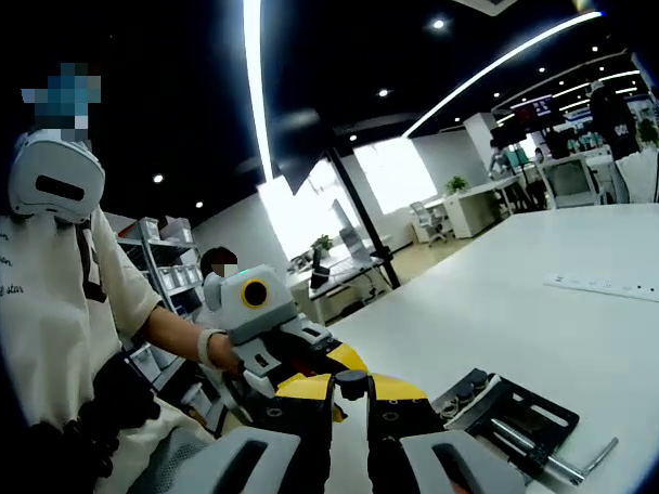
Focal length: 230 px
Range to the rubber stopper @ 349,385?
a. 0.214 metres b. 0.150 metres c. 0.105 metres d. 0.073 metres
c. 0.105 metres
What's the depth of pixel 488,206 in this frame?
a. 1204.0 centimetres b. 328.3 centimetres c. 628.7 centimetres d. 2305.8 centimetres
b. 328.3 centimetres
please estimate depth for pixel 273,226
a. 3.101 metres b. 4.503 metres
b. 4.503 metres
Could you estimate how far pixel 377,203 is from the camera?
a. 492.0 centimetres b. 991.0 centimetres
a. 492.0 centimetres
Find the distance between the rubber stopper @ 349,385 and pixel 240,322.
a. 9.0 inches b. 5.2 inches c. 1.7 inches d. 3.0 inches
b. 5.2 inches
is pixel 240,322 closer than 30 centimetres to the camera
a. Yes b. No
a. Yes
